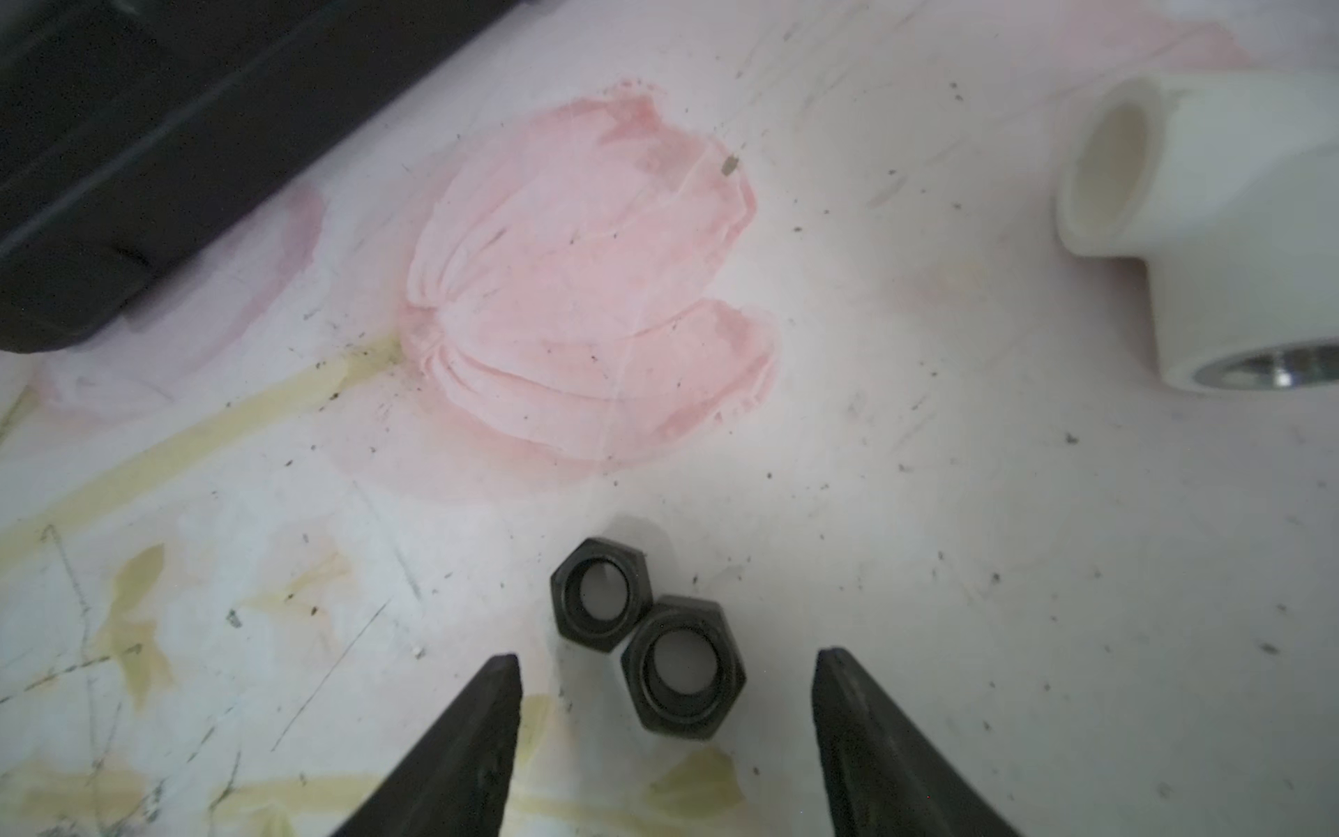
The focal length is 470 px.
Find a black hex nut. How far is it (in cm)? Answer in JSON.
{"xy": [685, 716], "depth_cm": 9.7}
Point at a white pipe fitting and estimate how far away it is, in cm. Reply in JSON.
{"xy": [1201, 169], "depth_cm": 9.7}
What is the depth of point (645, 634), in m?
0.100
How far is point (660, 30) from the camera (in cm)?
15.8
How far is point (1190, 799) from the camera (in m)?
0.093
